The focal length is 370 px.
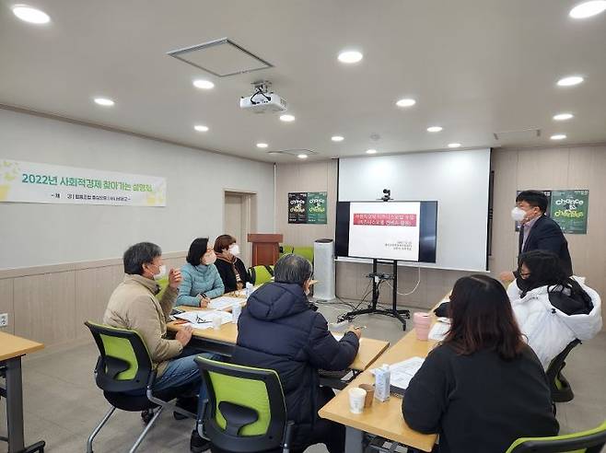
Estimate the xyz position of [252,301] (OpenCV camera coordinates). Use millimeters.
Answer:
(-241, 360, 1784)

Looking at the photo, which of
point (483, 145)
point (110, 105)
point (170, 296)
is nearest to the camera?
point (170, 296)

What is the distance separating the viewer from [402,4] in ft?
5.85

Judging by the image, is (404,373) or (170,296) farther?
(170,296)

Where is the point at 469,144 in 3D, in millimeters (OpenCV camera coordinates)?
(2294, -1137, 5137)

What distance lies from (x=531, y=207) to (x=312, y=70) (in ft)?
7.54

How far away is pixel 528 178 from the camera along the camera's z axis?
5.36 m

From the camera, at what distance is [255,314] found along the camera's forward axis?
1.74 m

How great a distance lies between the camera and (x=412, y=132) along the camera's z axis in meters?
4.48

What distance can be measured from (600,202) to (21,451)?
21.4 ft

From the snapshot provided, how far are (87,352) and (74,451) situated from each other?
73.3 inches

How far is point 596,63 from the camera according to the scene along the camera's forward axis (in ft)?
7.95

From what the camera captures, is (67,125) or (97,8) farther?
(67,125)

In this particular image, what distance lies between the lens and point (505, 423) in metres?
1.19

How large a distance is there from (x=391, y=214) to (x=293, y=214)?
2260 millimetres

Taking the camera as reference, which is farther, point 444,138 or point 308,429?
point 444,138

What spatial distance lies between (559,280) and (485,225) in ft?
11.6

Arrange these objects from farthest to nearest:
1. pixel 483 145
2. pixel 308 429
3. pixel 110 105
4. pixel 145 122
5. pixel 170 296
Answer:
1. pixel 483 145
2. pixel 145 122
3. pixel 110 105
4. pixel 170 296
5. pixel 308 429

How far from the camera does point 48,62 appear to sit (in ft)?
8.32

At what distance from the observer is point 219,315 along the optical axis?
9.05 ft

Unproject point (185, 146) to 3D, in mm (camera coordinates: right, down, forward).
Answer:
(-1733, -1176, 5496)

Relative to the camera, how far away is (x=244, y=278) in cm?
413

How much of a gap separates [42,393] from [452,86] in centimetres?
412
